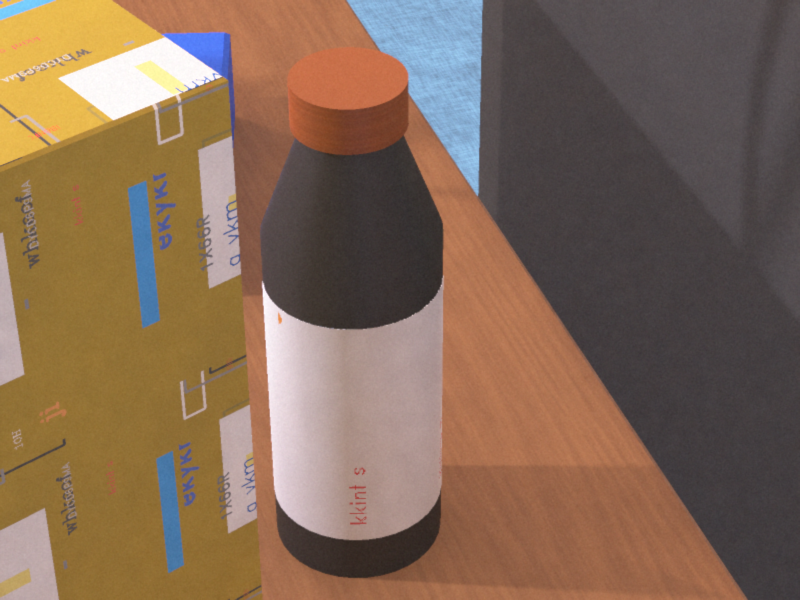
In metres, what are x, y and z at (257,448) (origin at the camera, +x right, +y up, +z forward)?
(-0.043, -0.045, 0.612)

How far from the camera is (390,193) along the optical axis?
50.1cm

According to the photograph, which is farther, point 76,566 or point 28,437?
point 76,566

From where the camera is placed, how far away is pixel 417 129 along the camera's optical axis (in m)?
0.76

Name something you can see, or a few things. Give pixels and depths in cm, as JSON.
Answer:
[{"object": "bottle", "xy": [353, 323], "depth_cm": 51.2}]

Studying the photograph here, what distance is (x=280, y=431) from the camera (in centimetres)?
54.9

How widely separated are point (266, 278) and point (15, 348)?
148 mm

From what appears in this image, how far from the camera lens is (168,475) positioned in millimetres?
425

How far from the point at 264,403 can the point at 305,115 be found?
0.16 m

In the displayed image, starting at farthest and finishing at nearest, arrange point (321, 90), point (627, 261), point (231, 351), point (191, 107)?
point (627, 261)
point (321, 90)
point (231, 351)
point (191, 107)

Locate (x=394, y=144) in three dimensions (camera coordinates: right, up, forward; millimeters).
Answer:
(-1, 39, 501)

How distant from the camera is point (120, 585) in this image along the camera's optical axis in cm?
43.2

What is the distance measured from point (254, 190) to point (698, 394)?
28.1 cm

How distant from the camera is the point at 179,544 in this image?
0.44 metres

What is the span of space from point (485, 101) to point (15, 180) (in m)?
0.77

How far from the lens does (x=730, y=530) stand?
912 mm

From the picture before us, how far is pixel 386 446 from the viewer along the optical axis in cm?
54.0

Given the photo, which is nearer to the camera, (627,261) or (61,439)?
(61,439)
